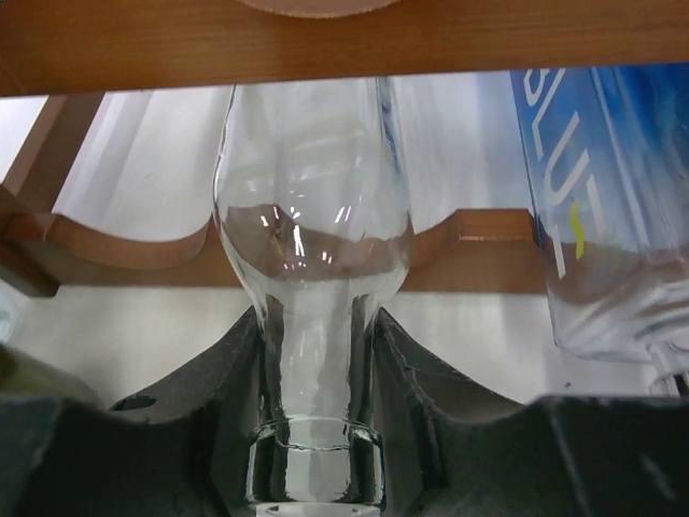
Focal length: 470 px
which is nearer, the spot at pixel 455,299 or the spot at pixel 674,206
Answer: The spot at pixel 674,206
Seen from the camera, which is farther off, the spot at pixel 303,58 or the spot at pixel 476,187?
Answer: The spot at pixel 476,187
Estimate the camera's range to the spot at pixel 135,103. Give it in centimetres.
Answer: Approximately 28.7 centimetres
From the camera, how far is the spot at pixel 280,242 (centimetres)?
Answer: Approximately 12.3 centimetres
I want to know how far the spot at pixel 303,58 is from the spot at pixel 455,299. Give it in centimetres.
Answer: Approximately 12.9 centimetres
